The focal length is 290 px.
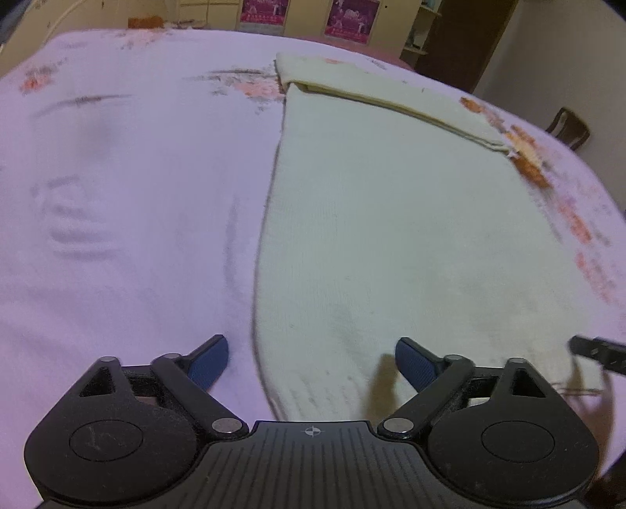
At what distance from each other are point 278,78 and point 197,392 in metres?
0.401

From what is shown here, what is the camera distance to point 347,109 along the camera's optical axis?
321mm

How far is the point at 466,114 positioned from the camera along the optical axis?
42.0cm

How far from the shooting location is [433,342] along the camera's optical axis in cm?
17.3

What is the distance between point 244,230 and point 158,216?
6.5 centimetres

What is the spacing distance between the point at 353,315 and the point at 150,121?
0.277 m

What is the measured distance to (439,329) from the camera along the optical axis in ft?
0.590

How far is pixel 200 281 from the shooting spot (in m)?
0.166

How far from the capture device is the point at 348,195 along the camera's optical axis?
233 millimetres

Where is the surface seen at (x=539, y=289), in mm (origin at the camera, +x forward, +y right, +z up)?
(226, 220, -16)

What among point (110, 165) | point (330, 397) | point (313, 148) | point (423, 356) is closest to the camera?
point (423, 356)

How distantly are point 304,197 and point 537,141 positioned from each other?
0.718 metres

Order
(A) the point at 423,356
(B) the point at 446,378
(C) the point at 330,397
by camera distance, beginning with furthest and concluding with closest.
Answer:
(C) the point at 330,397 → (A) the point at 423,356 → (B) the point at 446,378

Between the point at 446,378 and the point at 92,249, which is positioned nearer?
the point at 446,378

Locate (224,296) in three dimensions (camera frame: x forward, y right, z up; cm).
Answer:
(16.4, -5.4, -1.4)

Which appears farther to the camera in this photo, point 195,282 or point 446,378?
point 195,282

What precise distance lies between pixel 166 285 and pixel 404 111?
1.227 ft

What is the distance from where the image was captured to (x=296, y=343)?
0.156 m

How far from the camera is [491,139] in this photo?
15.27 inches

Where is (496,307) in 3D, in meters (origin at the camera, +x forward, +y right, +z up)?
(0.200, 0.144, -0.028)

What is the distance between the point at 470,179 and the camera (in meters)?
0.299

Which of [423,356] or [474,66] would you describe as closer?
[423,356]

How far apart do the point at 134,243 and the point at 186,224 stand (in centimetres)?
4.0
